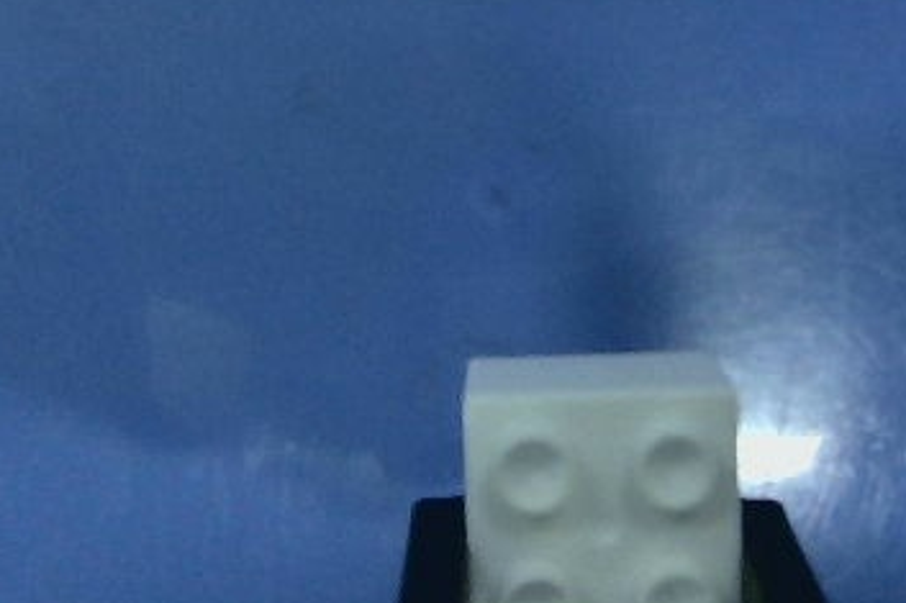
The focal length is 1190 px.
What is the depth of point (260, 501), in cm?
17.3
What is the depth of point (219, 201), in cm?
16.8
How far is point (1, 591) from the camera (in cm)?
17.0
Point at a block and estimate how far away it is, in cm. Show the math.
Position in the image: (599, 455)
Opposite edges: (469, 509), (738, 506)
Span in pixels = √((738 − 469)² + (509 − 506)²) = 269 px
Real span ≈ 3.0 cm
Depth = focal length × real span / span in pixels = 1190 × 3.0 / 269 = 13.3 cm
